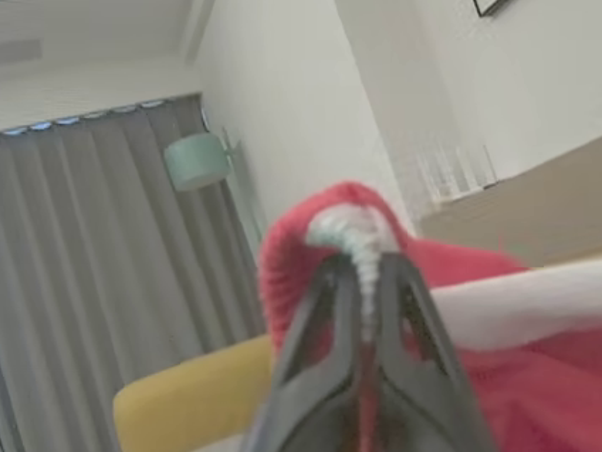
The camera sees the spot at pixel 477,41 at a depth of 196.7 cm.
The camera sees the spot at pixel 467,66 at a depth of 204.7 cm.
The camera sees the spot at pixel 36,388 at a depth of 343.4 cm.
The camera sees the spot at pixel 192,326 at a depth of 369.9 cm.
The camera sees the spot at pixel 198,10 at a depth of 338.0 cm.
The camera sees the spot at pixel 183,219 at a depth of 381.8 cm.
